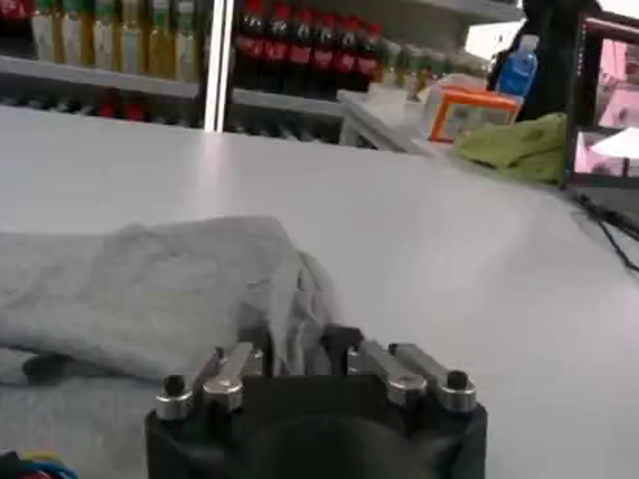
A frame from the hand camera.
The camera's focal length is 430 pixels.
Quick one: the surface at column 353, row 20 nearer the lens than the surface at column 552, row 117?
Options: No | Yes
No

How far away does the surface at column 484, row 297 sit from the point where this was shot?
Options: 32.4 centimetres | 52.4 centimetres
32.4 centimetres

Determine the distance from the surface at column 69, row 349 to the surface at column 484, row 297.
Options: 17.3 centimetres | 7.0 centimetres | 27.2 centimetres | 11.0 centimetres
27.2 centimetres

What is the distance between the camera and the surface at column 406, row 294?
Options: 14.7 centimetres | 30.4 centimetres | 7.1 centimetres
30.4 centimetres

